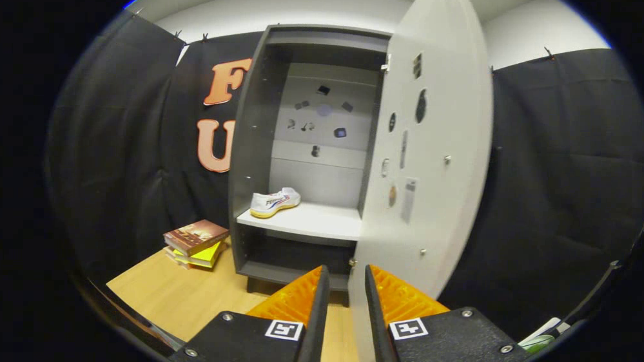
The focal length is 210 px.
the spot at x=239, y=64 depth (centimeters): 71.5
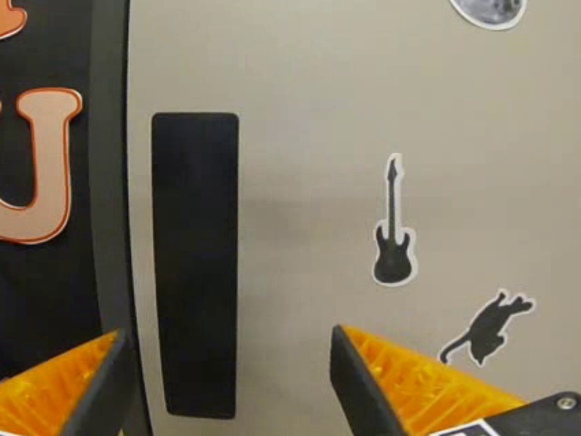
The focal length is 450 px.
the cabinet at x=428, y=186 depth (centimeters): 20.3
